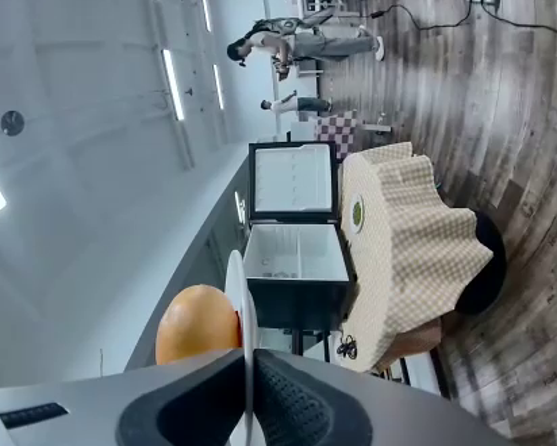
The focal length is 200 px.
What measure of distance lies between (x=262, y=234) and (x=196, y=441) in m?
1.064

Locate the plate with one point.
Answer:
[237,291]

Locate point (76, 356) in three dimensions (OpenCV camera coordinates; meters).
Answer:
(-1.722, 1.097, 1.012)

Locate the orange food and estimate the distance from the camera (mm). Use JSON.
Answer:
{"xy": [196, 323], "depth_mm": 108}

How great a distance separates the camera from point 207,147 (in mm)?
5344

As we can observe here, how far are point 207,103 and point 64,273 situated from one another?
17.335 feet

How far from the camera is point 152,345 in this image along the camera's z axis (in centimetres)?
135.4

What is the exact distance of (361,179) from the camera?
78.1cm

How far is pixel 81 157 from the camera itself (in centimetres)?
208.0

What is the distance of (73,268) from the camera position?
1862 mm

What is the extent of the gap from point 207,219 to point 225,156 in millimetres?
3149

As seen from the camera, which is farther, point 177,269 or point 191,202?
point 191,202

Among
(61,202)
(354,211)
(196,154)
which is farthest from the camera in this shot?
(196,154)

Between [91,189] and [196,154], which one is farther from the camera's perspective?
[196,154]

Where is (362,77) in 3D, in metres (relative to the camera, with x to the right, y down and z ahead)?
(1.201, -2.029, 2.568)

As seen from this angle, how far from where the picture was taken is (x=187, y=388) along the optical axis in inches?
2.17

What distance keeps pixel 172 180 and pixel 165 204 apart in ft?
3.727

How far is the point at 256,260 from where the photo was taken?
42.16 inches

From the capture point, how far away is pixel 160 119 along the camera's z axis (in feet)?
12.102
